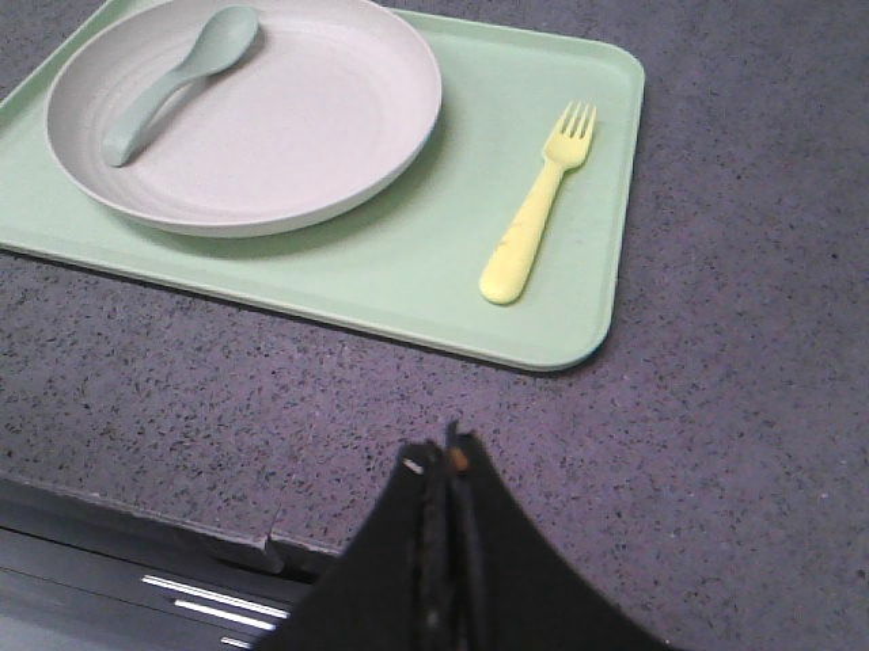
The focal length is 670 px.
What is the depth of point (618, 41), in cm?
47.4
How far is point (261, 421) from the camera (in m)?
0.30
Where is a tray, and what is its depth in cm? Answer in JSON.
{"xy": [390, 270], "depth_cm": 34.9}
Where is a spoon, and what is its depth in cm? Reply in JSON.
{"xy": [224, 40], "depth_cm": 43.8}
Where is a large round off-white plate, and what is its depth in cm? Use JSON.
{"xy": [273, 145], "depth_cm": 40.0}
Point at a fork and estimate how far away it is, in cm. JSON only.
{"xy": [565, 149], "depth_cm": 40.1}
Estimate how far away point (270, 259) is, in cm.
35.2
